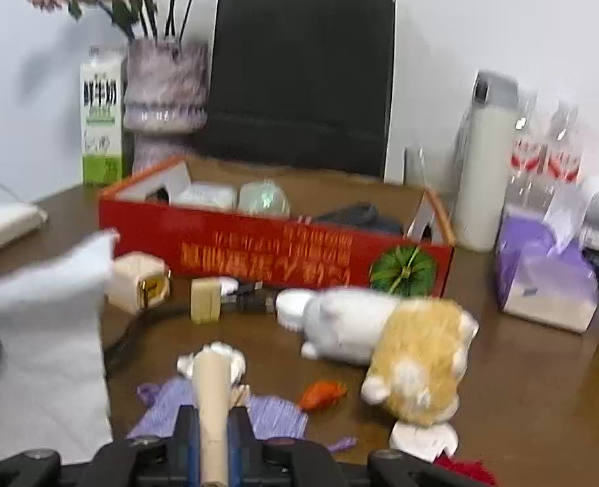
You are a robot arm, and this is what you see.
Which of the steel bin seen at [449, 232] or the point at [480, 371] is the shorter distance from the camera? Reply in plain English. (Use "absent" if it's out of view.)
absent
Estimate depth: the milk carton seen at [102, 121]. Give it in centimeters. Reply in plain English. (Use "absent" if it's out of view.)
Roughly 73.4 cm.
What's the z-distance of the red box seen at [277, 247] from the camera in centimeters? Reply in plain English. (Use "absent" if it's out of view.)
I'd say 42.5 cm.
